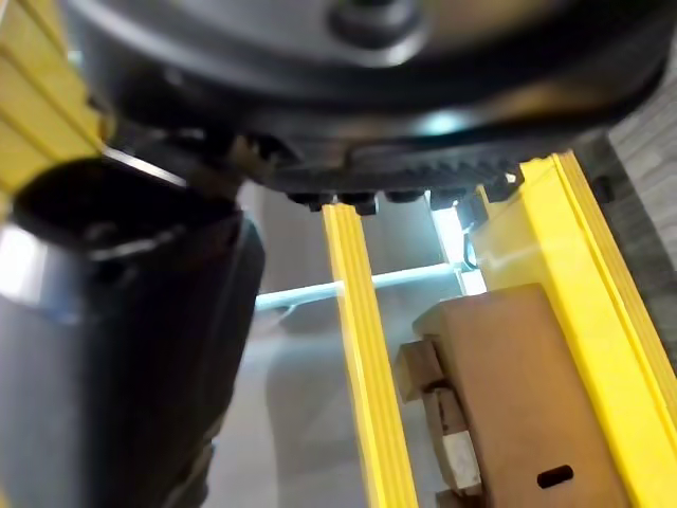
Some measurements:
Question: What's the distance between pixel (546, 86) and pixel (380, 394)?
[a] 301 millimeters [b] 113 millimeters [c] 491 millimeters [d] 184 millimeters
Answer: [c] 491 millimeters

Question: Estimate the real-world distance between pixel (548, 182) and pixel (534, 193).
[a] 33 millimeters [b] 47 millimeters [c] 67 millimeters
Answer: [b] 47 millimeters

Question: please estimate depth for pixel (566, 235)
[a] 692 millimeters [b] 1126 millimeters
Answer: [a] 692 millimeters

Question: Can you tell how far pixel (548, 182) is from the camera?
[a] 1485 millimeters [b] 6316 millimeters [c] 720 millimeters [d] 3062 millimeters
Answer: [c] 720 millimeters

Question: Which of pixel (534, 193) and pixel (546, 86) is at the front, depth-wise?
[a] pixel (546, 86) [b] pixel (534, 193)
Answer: [a] pixel (546, 86)

